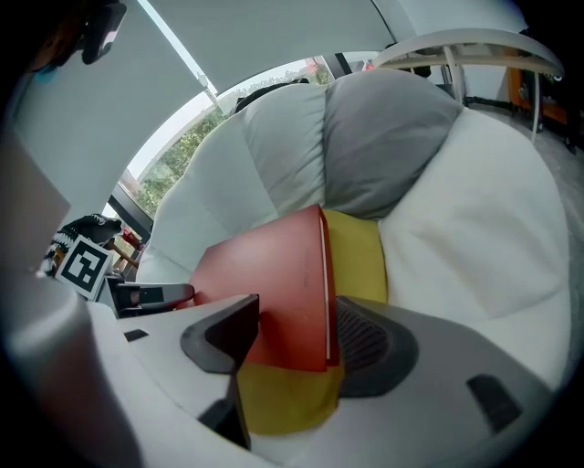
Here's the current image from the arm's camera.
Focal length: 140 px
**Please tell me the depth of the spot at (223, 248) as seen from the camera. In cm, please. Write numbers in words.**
Seventeen centimetres

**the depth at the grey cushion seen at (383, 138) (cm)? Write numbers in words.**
Fifteen centimetres

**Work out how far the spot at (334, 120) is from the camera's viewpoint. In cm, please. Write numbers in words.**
Twenty centimetres

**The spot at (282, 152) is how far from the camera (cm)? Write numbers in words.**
Twenty-seven centimetres

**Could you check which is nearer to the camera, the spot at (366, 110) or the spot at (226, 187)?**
The spot at (366, 110)

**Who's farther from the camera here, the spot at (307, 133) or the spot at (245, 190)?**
The spot at (245, 190)

